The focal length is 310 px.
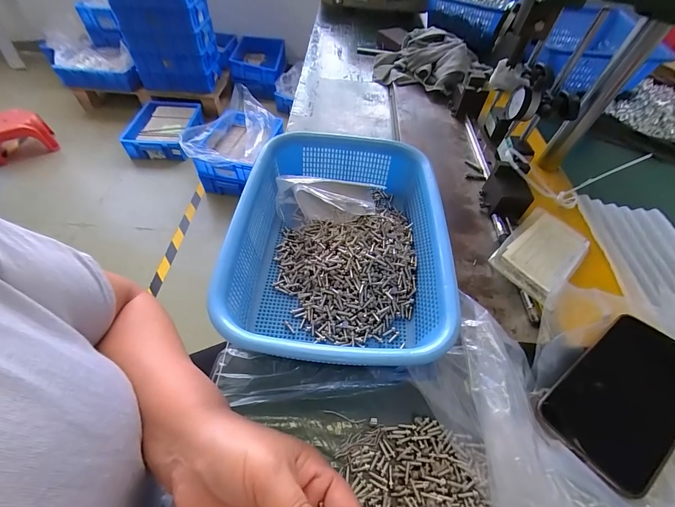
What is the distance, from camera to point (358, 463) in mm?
244

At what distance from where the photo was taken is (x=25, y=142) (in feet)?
5.49

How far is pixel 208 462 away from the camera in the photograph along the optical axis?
0.19m

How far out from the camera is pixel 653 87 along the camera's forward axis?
2.085 feet

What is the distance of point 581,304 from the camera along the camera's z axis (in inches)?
12.09

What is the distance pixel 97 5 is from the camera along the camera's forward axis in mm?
1959

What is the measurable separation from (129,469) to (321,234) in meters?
0.25

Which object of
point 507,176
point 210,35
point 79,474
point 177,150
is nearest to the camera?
point 79,474

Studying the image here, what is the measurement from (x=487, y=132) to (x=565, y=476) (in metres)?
0.47

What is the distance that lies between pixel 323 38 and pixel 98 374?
2.793 feet

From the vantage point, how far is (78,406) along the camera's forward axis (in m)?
0.18

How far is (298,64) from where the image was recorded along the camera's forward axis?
1.76m

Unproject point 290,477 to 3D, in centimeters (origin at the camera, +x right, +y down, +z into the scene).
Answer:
(-2.8, 13.6, 18.7)

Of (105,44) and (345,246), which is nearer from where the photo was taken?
(345,246)

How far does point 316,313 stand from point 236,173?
1.20m

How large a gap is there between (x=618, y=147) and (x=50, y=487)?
32.49 inches

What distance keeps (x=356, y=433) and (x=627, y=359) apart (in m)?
0.25

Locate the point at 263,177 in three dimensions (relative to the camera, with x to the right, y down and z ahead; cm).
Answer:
(-8.8, -9.0, 36.7)

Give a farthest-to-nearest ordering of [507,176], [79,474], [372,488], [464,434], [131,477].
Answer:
[507,176] > [464,434] > [372,488] > [131,477] > [79,474]

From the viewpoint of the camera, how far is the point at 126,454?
205 mm

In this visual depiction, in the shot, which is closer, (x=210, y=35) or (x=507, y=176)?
(x=507, y=176)

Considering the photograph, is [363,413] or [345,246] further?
[345,246]

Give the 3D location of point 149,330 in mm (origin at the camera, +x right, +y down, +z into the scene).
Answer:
(-184, 75, 304)
